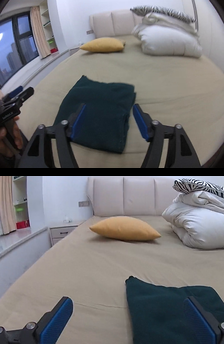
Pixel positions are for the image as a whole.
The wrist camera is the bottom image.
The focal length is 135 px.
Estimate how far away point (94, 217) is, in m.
1.741
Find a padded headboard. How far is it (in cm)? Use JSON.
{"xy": [127, 196], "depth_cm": 170.4}
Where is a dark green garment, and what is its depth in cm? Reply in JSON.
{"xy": [166, 327], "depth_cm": 23.5}
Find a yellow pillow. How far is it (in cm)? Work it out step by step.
Location: (124, 228)
Edges: (89, 228), (155, 229)
Size in the image = √((155 − 89)² + (229 − 228)²) = 66 px
True size ≈ 39.3 cm
Depth = focal length × true size / size in the image = 135 × 39.3 / 66 = 80.4 cm
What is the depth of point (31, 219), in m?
1.658
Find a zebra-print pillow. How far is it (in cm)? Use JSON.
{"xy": [210, 190], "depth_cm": 63.3}
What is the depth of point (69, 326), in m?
0.259
